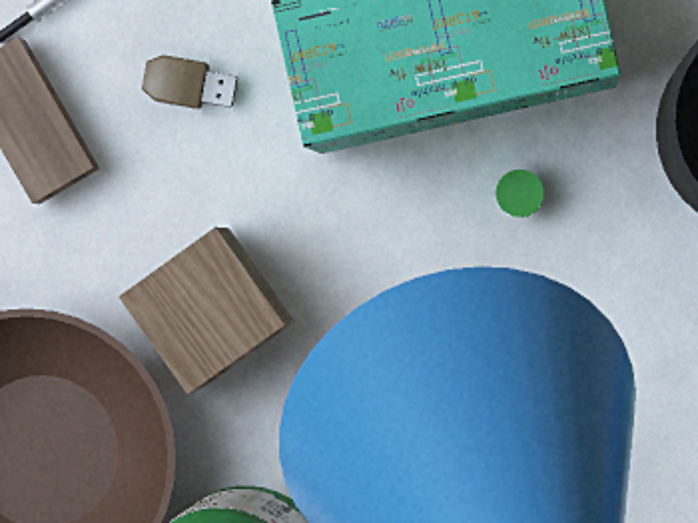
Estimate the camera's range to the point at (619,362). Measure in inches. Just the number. 30.8
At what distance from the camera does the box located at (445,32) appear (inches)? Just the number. 40.0
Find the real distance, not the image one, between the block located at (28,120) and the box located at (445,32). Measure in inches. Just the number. 6.9
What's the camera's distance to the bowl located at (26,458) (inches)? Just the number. 43.6
